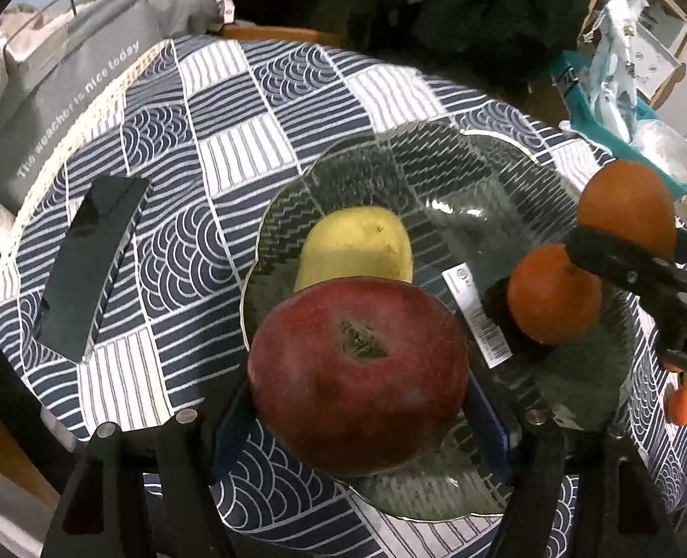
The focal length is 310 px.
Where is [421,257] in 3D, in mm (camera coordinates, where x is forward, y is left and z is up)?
(204, -53, 15)

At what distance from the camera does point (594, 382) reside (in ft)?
0.510

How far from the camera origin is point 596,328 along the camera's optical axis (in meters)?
0.170

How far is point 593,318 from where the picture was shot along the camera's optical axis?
0.457 feet

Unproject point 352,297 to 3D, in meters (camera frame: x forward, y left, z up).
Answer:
(0.083, -0.002, -0.005)

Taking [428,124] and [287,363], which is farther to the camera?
[428,124]

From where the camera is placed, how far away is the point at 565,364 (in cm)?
16.9

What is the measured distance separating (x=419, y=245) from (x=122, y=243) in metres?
0.225

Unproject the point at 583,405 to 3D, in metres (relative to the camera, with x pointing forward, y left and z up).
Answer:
(0.152, -0.167, -0.091)

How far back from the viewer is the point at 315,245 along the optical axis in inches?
5.76

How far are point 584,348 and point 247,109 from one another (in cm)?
34.3

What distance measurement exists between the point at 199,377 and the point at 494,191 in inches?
10.01

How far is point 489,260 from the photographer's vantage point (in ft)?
0.670

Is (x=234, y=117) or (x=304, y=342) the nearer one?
(x=304, y=342)

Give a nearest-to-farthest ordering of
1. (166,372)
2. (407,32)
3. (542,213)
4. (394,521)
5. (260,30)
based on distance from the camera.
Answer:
(394,521) → (166,372) → (542,213) → (407,32) → (260,30)

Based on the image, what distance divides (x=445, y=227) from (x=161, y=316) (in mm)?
210

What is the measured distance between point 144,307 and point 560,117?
628 mm

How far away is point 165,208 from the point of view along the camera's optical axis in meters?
0.206

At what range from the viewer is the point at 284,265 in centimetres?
16.1

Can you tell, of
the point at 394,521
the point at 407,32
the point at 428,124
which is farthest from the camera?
the point at 407,32

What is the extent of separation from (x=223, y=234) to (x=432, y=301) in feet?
0.534

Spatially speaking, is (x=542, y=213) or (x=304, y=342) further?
(x=542, y=213)

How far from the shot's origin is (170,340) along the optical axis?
174mm
